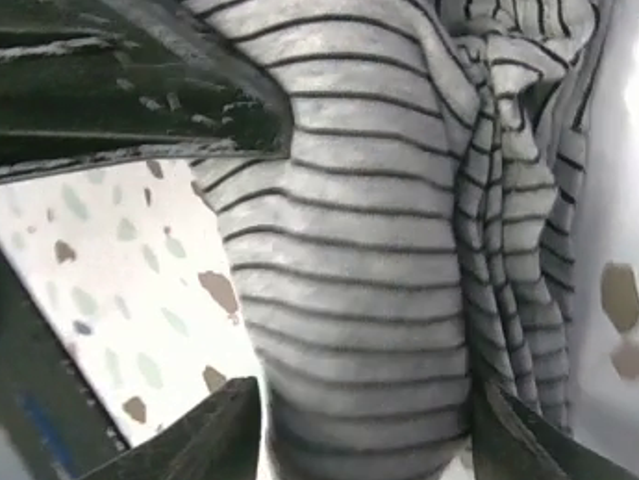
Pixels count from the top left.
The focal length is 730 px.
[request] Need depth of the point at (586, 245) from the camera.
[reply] 13.8 cm
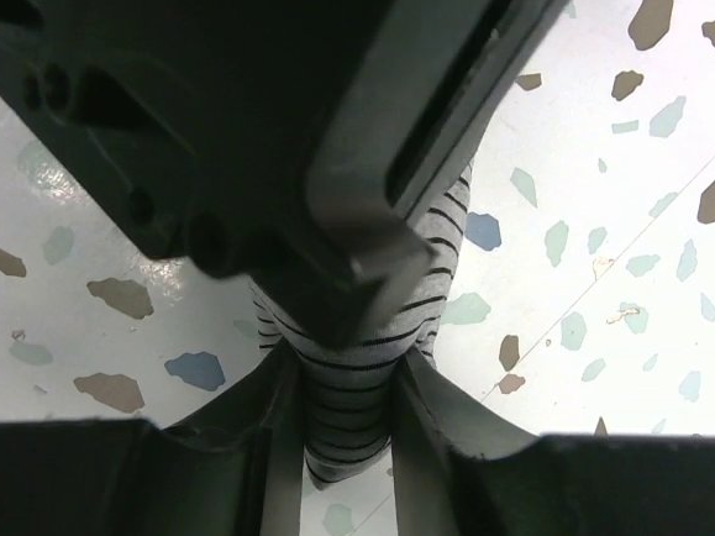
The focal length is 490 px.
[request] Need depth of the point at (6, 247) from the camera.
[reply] 13.3 cm
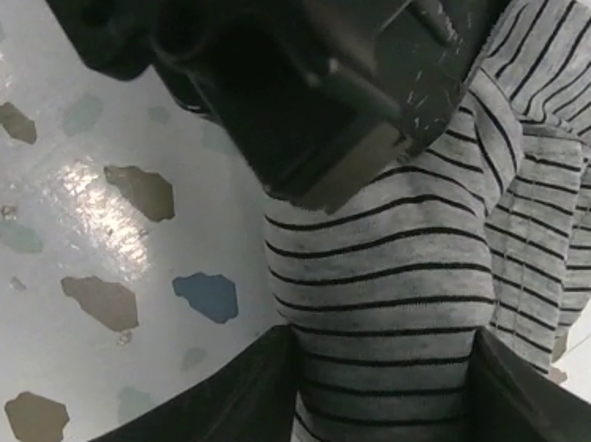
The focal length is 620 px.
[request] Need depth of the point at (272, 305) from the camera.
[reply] 17.4 cm
